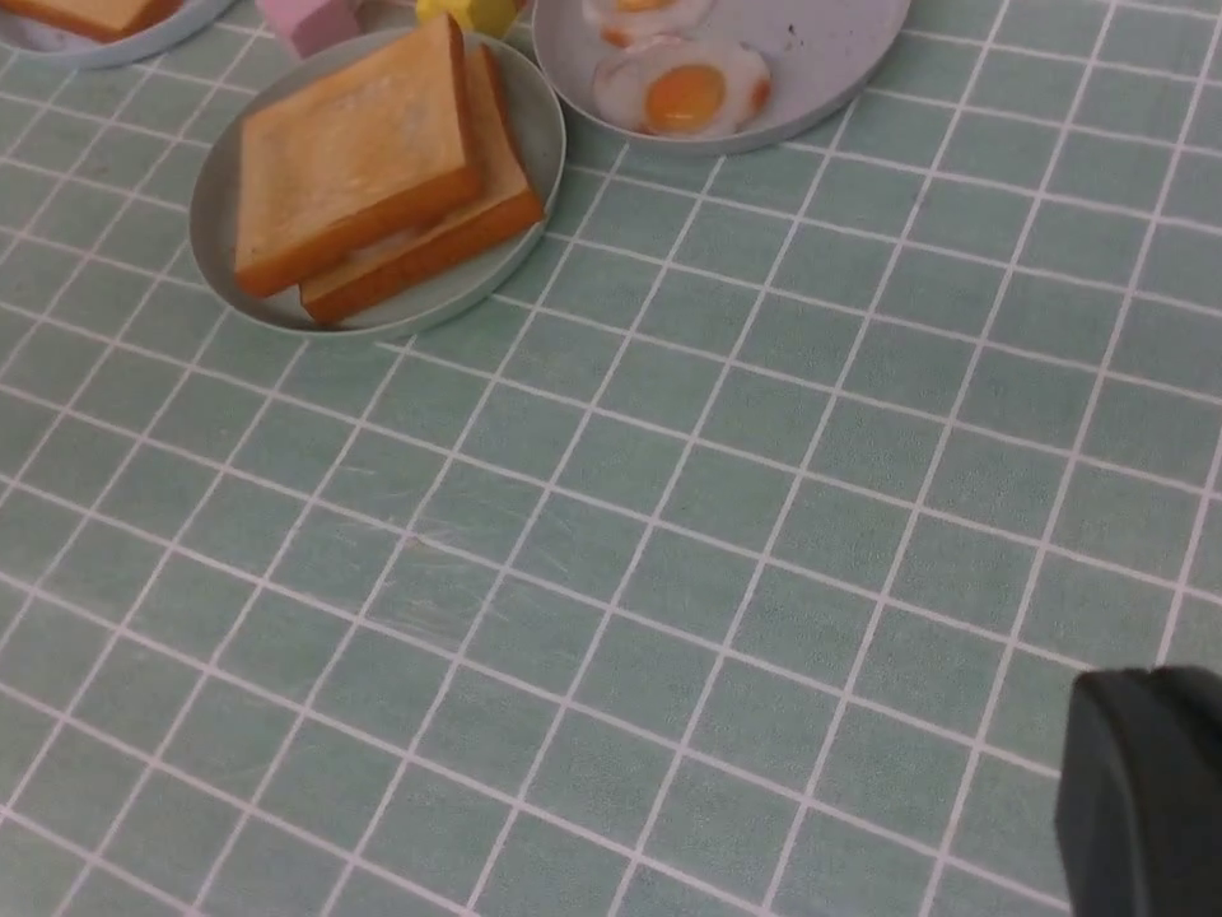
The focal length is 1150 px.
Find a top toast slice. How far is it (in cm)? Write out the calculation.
Location: (359, 167)
Edge pixels: (239, 222), (467, 102)
Size in the image = sqrt((467 - 239)^2 + (222 - 102)^2) = 258 px
Actual size: about 11.3 cm
Depth = focal length * actual size / size in the image = 1150 * 11.3 / 258 = 50.4 cm
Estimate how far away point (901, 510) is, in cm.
44.3
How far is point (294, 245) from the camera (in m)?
0.490
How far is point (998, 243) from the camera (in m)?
0.493
